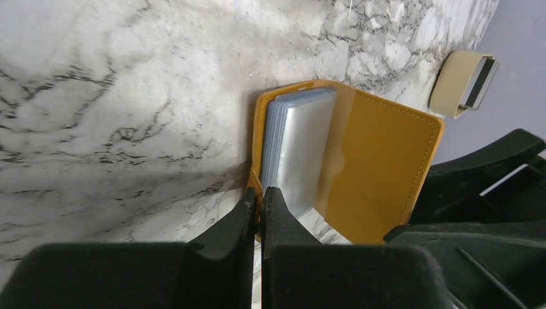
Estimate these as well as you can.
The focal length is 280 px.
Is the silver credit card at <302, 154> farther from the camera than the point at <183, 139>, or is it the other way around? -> silver credit card at <302, 154>
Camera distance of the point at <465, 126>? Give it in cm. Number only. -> 64.5
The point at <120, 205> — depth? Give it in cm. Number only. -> 11.9
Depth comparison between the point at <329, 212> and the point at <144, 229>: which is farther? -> point at <329, 212>
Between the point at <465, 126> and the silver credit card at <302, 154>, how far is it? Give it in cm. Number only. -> 63.5
